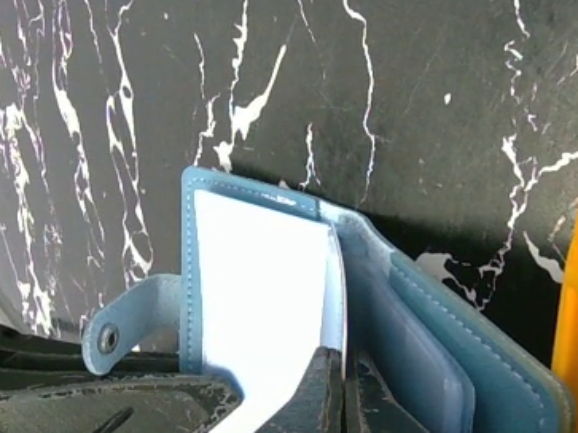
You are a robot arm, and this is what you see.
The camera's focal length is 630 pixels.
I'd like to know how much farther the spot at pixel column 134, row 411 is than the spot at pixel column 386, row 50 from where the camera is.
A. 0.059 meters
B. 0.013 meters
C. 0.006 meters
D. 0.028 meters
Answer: A. 0.059 meters
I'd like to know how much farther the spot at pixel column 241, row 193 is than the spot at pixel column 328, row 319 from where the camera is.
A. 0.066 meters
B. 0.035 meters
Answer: B. 0.035 meters
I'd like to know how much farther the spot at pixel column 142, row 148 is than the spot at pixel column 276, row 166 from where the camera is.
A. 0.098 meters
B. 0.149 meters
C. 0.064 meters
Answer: C. 0.064 meters
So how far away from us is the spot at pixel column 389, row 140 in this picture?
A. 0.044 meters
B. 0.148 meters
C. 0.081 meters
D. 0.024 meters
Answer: B. 0.148 meters
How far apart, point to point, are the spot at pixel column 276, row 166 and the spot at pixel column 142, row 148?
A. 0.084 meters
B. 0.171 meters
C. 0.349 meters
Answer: A. 0.084 meters
